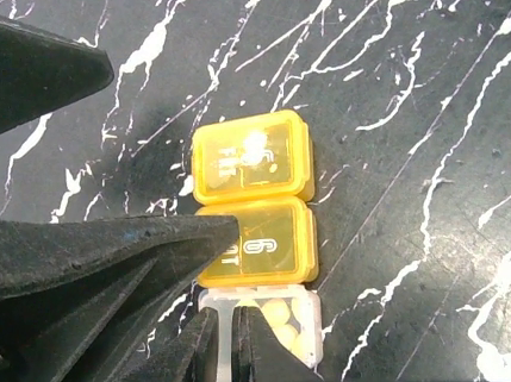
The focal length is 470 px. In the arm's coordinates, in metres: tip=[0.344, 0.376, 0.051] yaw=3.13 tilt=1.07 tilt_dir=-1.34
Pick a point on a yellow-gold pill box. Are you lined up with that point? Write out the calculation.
Yellow-gold pill box: at (254, 157)
Where the gripper would land if it went straight down: (225, 315)
Gap right in the picture ≈ 0.008 m
Gap up in the picture ≈ 0.053 m
Picture right, in the arm's axes = (cos(yaw), sin(yaw)) = (cos(3.13), sin(3.13)) = (-1.000, 0.012)
Picture up, in the arm's axes = (-sin(yaw), cos(yaw)) = (-0.012, -1.000)
Move = gap right × picture right + gap up × picture up = 0.008 × (-1.000, 0.012) + 0.053 × (-0.012, -1.000) = (-0.009, -0.053) m
New position = tip + move = (0.344, 0.376) + (-0.009, -0.053) = (0.335, 0.323) m
Distance to move = √((-0.009)² + (-0.053)²) = 0.054 m
Lined up (within 0.02 m)? 0.054 ≥ 0.02, so no
